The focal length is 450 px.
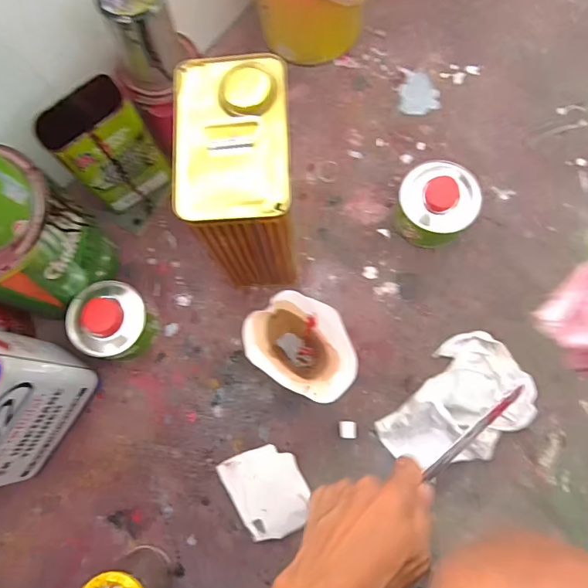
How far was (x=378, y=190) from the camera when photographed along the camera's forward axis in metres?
0.682

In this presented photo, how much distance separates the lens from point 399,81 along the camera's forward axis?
0.724 metres

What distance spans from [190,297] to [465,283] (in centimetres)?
39.1

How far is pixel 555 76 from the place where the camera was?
71.9 cm

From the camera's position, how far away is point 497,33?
74.7 cm

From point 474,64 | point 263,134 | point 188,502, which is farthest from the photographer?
point 474,64

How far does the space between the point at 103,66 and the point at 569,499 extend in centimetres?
81.4

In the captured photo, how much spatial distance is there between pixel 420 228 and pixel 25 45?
52.8 cm

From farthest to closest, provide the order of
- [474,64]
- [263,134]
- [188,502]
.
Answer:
[474,64]
[188,502]
[263,134]

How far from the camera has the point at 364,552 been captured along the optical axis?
1.027 feet

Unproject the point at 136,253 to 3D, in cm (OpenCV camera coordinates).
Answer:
(-23.5, -5.9, 66.8)

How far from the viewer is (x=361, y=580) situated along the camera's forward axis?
0.304 metres

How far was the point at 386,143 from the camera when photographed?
701 mm

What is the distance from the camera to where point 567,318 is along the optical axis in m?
0.436

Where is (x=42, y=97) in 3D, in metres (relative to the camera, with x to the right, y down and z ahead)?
(-0.323, -0.250, 0.578)

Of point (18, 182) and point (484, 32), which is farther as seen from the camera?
point (484, 32)

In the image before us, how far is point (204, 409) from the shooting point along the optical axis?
609 millimetres

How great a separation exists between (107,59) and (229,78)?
0.263 m

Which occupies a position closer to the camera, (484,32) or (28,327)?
(28,327)

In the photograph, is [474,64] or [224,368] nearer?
[224,368]

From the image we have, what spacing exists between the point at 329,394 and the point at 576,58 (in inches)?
26.09

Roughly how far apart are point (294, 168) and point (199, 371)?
0.334 meters

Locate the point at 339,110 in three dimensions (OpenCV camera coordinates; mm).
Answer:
(71, -288, 720)
